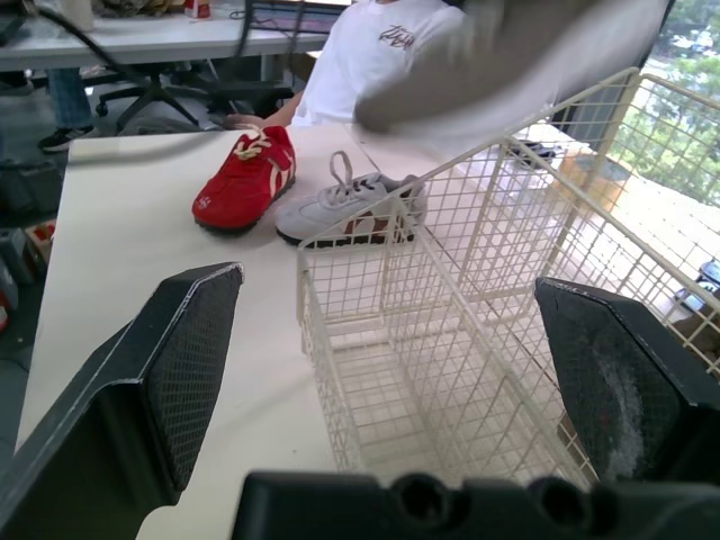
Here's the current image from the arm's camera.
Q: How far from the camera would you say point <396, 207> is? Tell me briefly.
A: About 306 mm.
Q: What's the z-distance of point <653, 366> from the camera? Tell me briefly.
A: Point <653, 366> sits about 63 mm away.
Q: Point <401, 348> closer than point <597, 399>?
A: No.
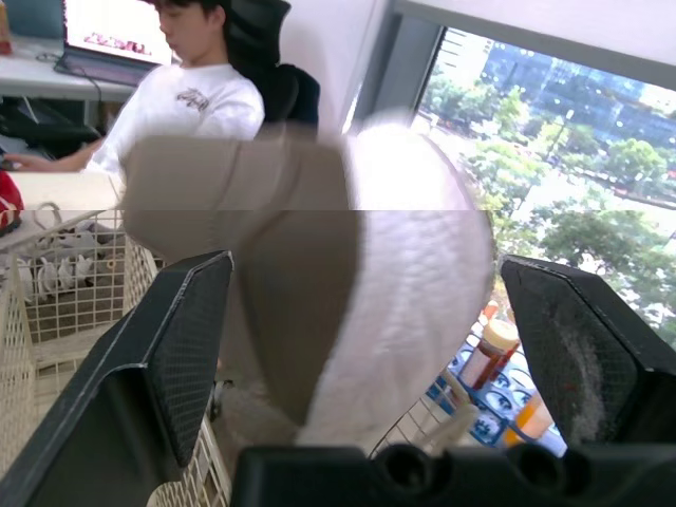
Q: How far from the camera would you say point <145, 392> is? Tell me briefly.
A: About 61 mm.
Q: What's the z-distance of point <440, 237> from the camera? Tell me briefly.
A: Point <440, 237> sits about 99 mm away.
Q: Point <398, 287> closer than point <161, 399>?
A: No.
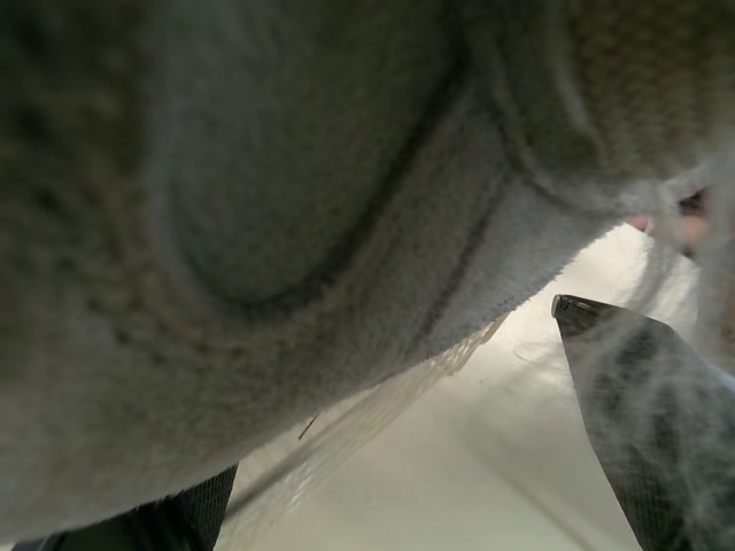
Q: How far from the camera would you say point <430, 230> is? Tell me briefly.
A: About 61 mm.
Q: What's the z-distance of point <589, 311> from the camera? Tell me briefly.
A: Point <589, 311> sits about 96 mm away.
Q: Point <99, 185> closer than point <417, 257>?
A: Yes.
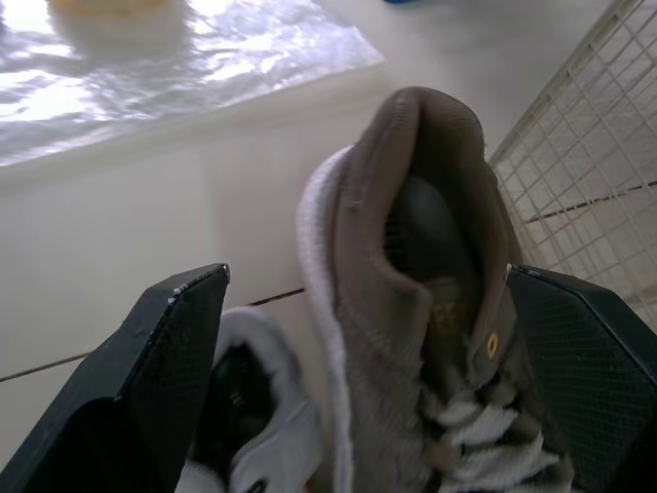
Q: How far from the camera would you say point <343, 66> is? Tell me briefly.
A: About 283 mm.
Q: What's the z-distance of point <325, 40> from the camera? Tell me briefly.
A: Point <325, 40> sits about 290 mm away.
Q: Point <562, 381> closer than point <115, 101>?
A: Yes.
